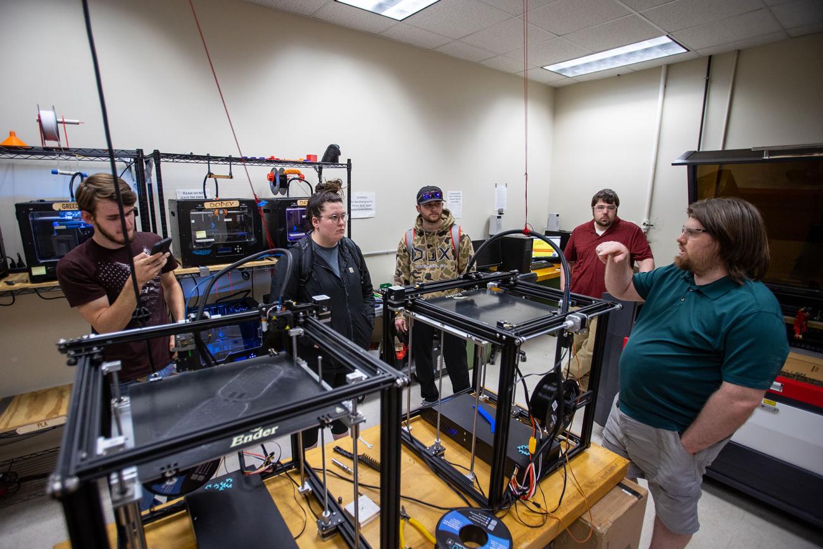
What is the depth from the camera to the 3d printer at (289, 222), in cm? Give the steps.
Opposite edges: (286, 197), (286, 248)
Real size across the line of sight ≈ 31.8 cm
Apparent size = 248 - 197 = 51 px
Focal length ≈ 400 px
Depth = focal length · real size / apparent size = 400 · 31.8 / 51 = 249.4 cm
